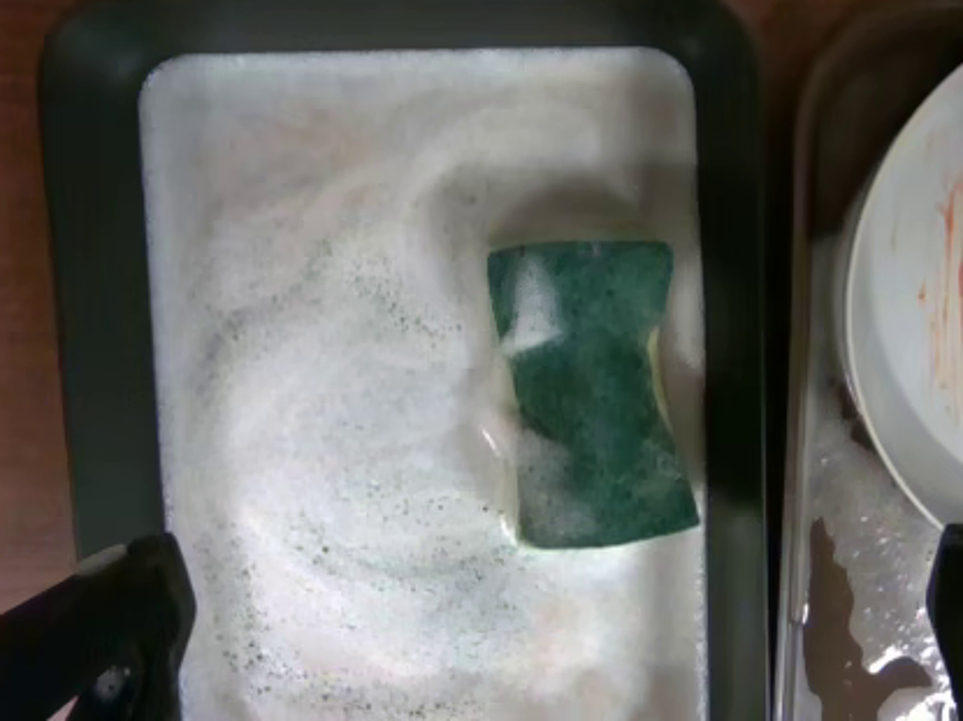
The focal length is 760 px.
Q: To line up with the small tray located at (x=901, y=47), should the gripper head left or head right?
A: right
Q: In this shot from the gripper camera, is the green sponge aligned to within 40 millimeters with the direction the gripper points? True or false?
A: true
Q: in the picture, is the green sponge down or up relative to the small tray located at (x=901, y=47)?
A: down
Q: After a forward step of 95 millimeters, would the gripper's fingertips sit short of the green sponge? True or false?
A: true
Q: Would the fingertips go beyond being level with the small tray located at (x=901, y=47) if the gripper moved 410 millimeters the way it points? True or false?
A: true
